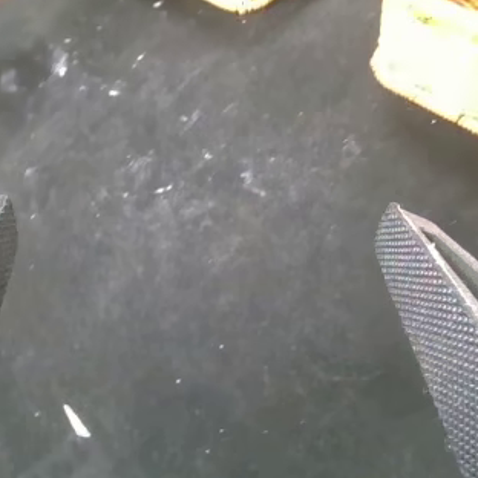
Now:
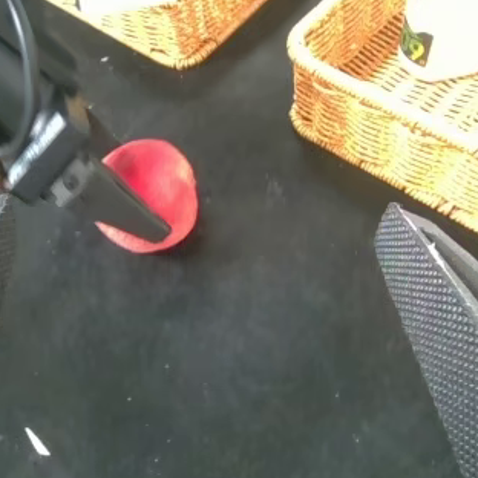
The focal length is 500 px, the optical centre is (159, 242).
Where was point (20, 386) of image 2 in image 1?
[59, 359]
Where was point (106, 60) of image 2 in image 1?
[159, 5]
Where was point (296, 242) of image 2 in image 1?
[376, 210]
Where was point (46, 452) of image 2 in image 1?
[86, 433]
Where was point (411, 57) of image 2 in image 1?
out of view
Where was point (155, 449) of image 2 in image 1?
[206, 438]
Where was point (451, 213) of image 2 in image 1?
out of view
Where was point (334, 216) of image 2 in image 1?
[424, 181]
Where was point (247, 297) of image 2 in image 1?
[316, 272]
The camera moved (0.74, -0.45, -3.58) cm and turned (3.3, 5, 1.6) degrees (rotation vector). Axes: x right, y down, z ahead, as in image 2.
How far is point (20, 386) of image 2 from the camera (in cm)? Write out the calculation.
Same point in image 1: (59, 359)
Lens distortion: small
Corrected for the turn = (59, 359) rotated by (-3.3, -5, -1.6) degrees = (15, 396)
Shift in y = 396 - 386 = 10 px
Pixels from centre = 396 - 242 = 154 px
Depth = (focal length × move down - pixels from centre × move ahead) / shift = (500 × (-0.45) - 154 × (-3.58)) / 10 = (-225 - (-551.32)) / 10 = 326.32 / 10 = 32.6 cm
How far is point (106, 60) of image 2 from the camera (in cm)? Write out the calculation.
Same point in image 1: (159, 5)
Lens distortion: small
Corrected for the turn = (159, 5) rotated by (-3.3, -5, -1.6) degrees = (110, 39)
Shift in y = 39 - 60 = -21 px
Pixels from centre = 39 - 242 = -203 px
Depth = (focal length × move down - pixels from centre × move ahead) / shift = (500 × (-0.45) - (-203) × (-3.58)) / (-21) = (-225 - 726.74) / (-21) = -951.74 / (-21) = 45.3 cm
